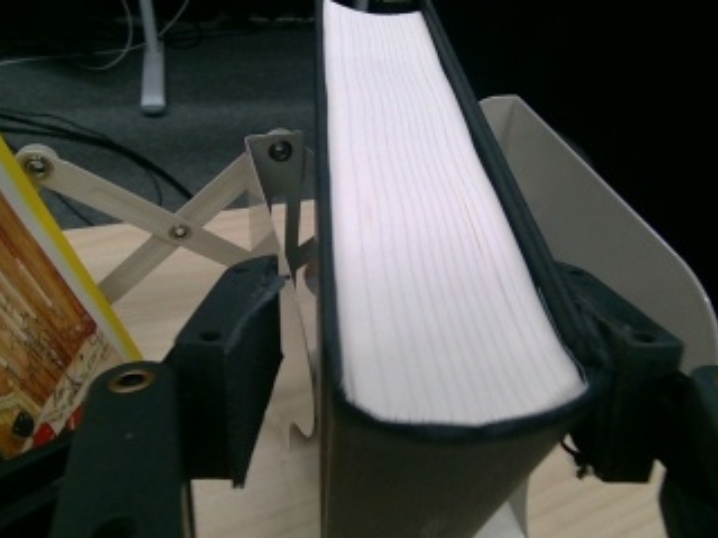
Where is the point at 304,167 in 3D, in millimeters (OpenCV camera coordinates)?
(-22, -42, 200)

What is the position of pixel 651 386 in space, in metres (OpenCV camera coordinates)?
(0.043, 0.017, 0.071)

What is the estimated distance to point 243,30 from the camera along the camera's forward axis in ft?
6.676

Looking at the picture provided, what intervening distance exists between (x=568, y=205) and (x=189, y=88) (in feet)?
5.655

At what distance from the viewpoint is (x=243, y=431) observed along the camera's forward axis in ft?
0.249

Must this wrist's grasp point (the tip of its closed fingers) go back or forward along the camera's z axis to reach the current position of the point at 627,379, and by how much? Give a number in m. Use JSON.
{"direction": "back", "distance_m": 0.042}

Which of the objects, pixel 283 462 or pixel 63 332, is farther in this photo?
pixel 283 462

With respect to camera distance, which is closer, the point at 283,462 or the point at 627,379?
the point at 627,379

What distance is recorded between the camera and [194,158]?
1412 millimetres

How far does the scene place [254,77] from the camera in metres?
1.777

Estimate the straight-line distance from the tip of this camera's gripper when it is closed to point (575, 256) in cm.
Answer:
10.4

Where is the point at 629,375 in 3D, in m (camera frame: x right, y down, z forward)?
(0.039, 0.016, 0.071)

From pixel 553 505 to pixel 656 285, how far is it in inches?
6.42

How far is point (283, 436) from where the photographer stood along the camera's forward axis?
10.40 inches

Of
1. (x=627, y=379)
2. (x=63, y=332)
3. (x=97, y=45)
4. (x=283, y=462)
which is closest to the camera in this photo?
(x=627, y=379)

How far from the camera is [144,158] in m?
1.376

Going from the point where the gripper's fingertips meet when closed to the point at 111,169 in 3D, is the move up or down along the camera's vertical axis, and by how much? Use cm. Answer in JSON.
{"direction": "up", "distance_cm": 28.1}

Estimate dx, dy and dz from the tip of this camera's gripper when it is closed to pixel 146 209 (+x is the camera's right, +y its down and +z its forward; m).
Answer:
(-0.095, -0.030, 0.081)

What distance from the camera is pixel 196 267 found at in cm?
33.2

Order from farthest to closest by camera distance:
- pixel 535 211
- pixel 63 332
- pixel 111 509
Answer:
pixel 535 211, pixel 63 332, pixel 111 509

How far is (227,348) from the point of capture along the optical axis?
6.9cm

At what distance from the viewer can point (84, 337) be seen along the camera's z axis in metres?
0.190

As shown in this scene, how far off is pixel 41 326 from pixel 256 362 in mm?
129

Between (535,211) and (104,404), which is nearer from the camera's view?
(104,404)

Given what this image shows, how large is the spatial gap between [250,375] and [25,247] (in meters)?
0.125

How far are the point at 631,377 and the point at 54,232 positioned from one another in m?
0.180

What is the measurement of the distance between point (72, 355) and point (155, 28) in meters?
1.840
